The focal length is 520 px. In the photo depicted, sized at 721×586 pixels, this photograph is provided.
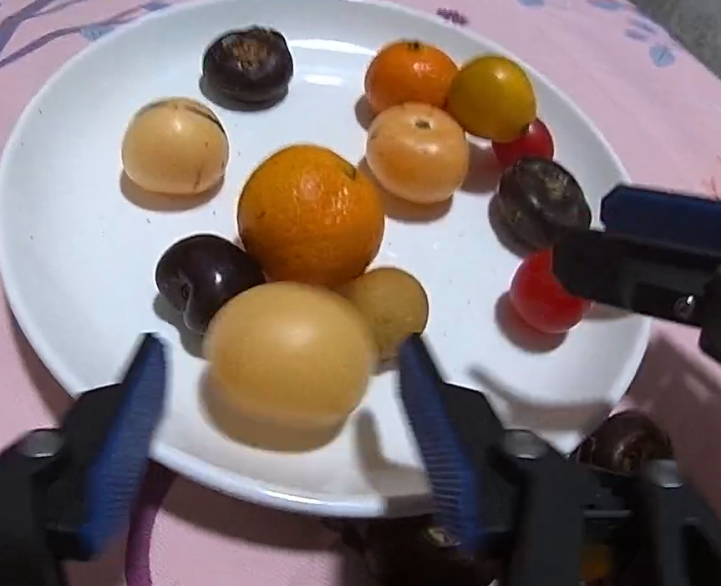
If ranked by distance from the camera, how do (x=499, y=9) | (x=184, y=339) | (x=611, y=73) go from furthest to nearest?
(x=499, y=9) → (x=611, y=73) → (x=184, y=339)

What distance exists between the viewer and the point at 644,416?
6.29 inches

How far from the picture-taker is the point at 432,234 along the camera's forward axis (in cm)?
20.3

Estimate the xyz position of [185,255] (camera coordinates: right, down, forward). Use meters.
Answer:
(-0.051, -0.010, 0.143)

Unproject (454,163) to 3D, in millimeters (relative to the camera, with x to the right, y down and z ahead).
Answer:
(37, -49, 194)

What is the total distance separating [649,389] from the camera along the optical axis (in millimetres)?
190

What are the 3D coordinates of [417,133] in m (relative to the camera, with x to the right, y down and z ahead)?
(0.023, -0.060, 0.189)

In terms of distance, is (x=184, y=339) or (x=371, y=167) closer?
(x=184, y=339)

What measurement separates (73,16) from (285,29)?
15.6 centimetres

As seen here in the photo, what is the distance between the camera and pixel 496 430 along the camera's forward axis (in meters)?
0.090

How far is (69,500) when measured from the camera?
0.210 feet

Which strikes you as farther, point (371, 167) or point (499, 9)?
point (499, 9)

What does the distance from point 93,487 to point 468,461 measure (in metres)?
0.060

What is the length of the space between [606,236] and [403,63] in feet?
0.432

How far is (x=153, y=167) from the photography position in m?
0.168

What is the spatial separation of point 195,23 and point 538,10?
0.309m

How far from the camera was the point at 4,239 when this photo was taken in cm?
12.7

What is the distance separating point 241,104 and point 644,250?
18.7cm

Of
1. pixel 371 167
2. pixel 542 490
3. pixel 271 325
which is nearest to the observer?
pixel 542 490

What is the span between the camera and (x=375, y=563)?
12.6 centimetres

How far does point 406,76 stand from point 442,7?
194 millimetres

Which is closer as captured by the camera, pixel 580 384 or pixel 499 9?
pixel 580 384

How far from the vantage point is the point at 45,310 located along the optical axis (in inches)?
4.91
